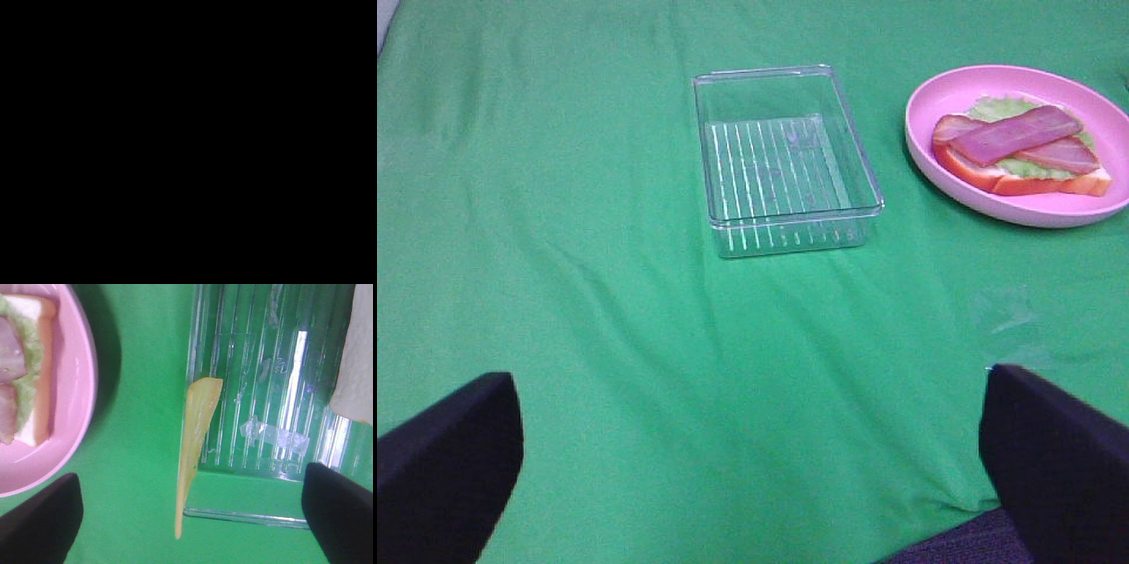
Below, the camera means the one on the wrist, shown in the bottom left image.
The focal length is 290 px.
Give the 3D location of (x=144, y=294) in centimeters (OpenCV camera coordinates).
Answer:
(-3.1, -8.7, 21.5)

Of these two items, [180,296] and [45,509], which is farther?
[180,296]

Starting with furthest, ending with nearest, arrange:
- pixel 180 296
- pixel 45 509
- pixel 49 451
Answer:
1. pixel 49 451
2. pixel 180 296
3. pixel 45 509

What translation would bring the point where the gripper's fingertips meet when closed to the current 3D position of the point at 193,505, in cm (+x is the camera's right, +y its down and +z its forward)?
(0.7, 5.4, 15.1)

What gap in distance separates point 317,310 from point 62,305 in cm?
18.3

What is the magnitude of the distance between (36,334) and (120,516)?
0.17 meters

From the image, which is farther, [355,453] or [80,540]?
[80,540]

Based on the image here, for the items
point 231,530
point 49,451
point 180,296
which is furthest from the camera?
point 231,530

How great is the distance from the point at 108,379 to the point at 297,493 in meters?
0.19

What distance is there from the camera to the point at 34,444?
22.4cm

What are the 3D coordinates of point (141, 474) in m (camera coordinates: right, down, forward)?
(-0.041, 0.055, 0.266)

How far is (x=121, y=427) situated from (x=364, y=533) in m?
0.20

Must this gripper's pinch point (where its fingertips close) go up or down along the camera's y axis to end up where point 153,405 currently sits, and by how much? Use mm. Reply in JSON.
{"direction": "up", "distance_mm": 38}

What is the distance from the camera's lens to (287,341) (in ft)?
0.70

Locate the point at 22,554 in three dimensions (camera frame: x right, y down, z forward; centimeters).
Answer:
(-4.5, 3.8, 8.0)

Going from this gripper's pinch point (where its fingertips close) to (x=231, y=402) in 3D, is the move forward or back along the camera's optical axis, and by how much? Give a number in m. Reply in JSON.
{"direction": "forward", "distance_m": 0.105}

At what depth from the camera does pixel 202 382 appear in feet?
0.64

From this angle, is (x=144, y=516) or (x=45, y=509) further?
(x=144, y=516)

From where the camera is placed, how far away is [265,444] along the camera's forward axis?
232mm

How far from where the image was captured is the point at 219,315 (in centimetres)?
21.2

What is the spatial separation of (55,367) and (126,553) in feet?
0.63

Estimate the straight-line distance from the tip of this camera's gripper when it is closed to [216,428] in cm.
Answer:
11.6

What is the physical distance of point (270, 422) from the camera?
0.23m

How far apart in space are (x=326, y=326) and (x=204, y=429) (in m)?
0.11

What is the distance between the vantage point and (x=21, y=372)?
0.668ft

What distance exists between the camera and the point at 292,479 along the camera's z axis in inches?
9.49

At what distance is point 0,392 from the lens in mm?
210
